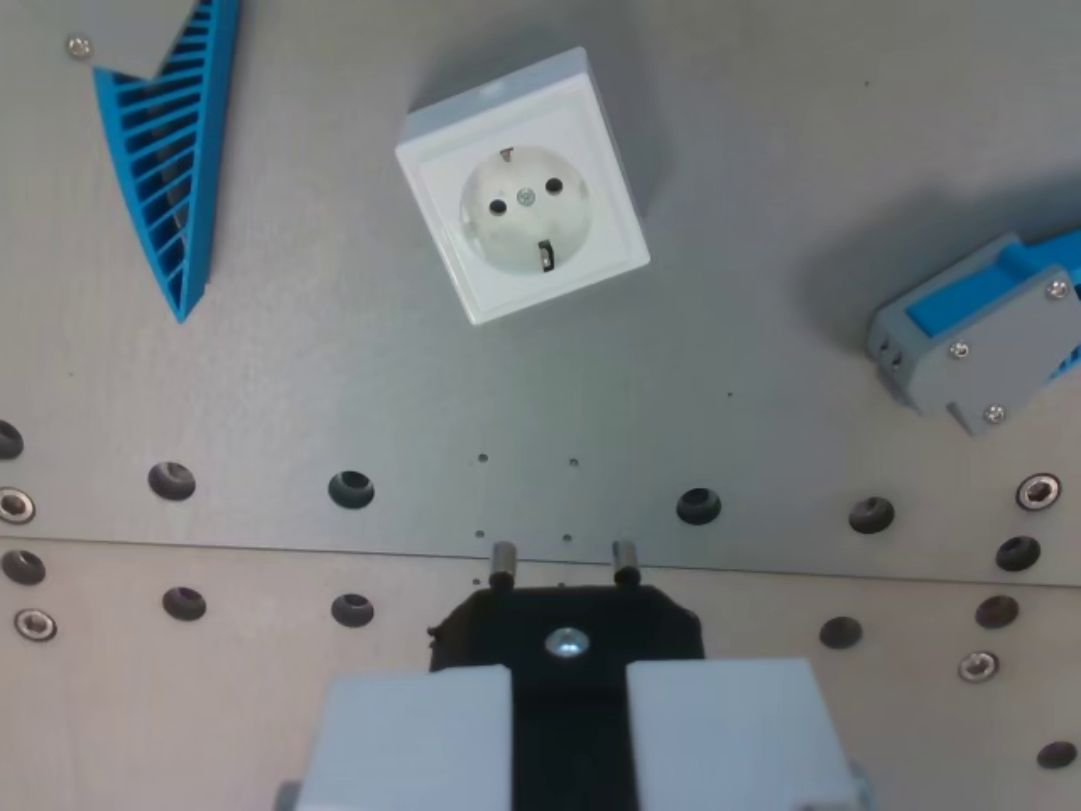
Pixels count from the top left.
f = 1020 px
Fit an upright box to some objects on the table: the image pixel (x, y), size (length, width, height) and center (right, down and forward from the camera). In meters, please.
1. white power socket: [517, 179], [0.062, 0.060, 0.050], [-0.005, -0.073, 0.329] m

